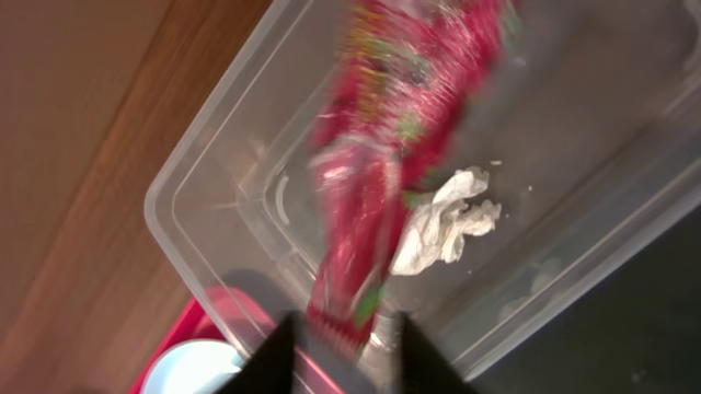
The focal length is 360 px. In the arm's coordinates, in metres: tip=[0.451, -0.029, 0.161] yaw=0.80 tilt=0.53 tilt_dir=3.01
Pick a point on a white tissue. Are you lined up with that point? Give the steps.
White tissue: at (444, 219)
Where the gripper would land: (419, 251)
Gap right in the image ≈ 0.013 m
Gap up in the image ≈ 0.020 m
Image right, in the arm's axes = (cos(yaw), sin(yaw)) = (cos(0.80), sin(0.80)) = (0.697, 0.717)
Image up, in the arm's axes = (-sin(yaw), cos(yaw)) = (-0.717, 0.697)
Move = gap right × image right + gap up × image up = 0.013 × (0.697, 0.717) + 0.020 × (-0.717, 0.697) = (-0.005, 0.023) m
Target = tip + move = (0.451, -0.029) + (-0.005, 0.023) = (0.446, -0.006) m
Length of the move = √((-0.005)² + 0.023²) = 0.024 m
Lined up (within 0.02 m)? 0.024 ≥ 0.02, so no
